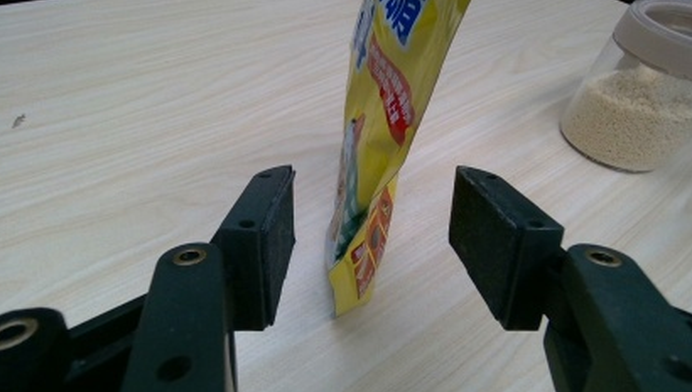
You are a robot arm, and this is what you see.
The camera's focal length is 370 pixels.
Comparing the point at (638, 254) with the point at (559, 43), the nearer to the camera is the point at (638, 254).
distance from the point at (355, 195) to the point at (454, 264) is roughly 0.124 metres
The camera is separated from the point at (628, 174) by 0.267 metres.
